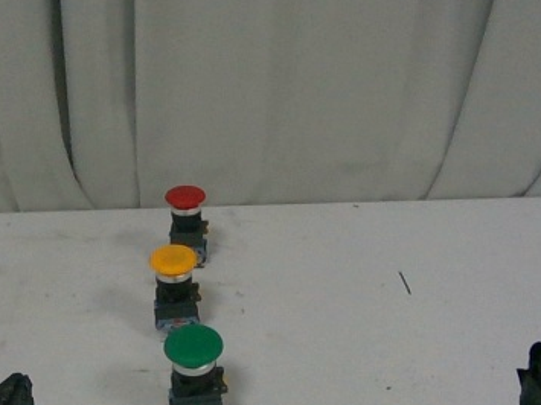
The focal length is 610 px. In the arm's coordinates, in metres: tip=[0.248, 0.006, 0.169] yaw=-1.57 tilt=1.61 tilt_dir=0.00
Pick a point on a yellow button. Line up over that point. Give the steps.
Yellow button: at (177, 283)
Spot straight below the gripper: below the image
Error right in the image ≈ -0.035 m
Error up in the image ≈ 0.336 m
Image right, in the arm's axes = (cos(yaw), sin(yaw)) = (cos(-1.57), sin(-1.57)) = (0.001, -1.000)
Image up, in the arm's axes = (-sin(yaw), cos(yaw)) = (1.000, 0.001)
Move = error right · image right + error up · image up = -0.035 · (0.001, -1.000) + 0.336 · (1.000, 0.001) = (0.336, 0.035) m
Goal = tip + move = (0.248, 0.006) + (0.336, 0.035) = (0.584, 0.041) m
Distance to move = √(0.336² + 0.035²) = 0.338 m
Lined up already (within 0.02 m)? 0.338 ≥ 0.02, so no
